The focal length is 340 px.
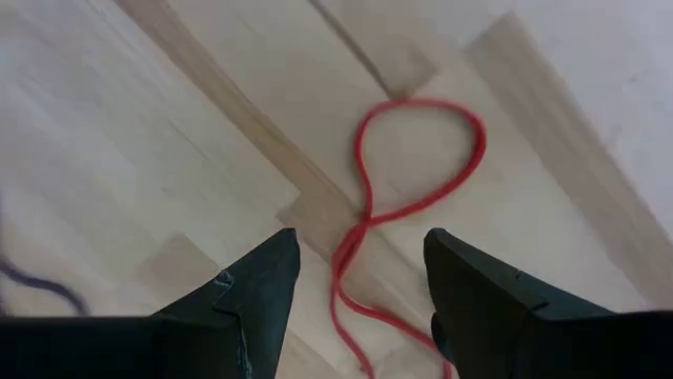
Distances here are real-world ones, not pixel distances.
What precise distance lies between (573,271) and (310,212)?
0.102 m

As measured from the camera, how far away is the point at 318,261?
13.1cm

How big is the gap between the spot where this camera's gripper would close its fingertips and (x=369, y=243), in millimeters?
19

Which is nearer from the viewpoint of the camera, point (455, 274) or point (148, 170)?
point (455, 274)

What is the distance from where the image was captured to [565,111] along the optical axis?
0.112 meters

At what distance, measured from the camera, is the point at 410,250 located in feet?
0.420

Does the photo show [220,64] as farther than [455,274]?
Yes

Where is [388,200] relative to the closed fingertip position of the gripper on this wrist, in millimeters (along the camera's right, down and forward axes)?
(9, -14, 14)

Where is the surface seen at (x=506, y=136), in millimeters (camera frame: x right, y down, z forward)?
(58, -17, 115)

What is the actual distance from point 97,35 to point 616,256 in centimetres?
19.7

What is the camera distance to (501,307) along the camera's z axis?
6.8 centimetres

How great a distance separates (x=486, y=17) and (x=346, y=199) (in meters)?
0.073

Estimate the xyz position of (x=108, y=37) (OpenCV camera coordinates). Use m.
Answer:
(-0.073, -0.048, 0.110)

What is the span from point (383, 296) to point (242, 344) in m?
0.086

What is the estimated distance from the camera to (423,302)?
0.135 meters

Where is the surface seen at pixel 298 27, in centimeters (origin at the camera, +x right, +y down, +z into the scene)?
(-1.1, -5.0, 10.7)

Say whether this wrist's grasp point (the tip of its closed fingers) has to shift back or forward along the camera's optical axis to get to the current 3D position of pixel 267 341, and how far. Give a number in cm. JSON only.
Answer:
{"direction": "back", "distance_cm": 3.5}

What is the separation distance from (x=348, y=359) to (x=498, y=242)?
7.8cm

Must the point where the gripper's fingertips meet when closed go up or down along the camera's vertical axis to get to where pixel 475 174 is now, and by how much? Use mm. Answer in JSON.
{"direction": "up", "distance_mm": 23}

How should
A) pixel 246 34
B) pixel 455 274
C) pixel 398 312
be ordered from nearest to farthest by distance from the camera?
pixel 455 274 < pixel 246 34 < pixel 398 312

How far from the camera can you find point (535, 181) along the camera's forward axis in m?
0.119

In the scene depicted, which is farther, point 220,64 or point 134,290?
point 134,290

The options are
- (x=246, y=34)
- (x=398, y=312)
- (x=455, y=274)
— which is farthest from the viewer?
(x=398, y=312)

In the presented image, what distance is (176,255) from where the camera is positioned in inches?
5.20

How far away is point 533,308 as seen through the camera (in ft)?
0.198

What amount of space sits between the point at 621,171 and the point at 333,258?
10.5 cm

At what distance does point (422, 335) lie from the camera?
13.8 cm
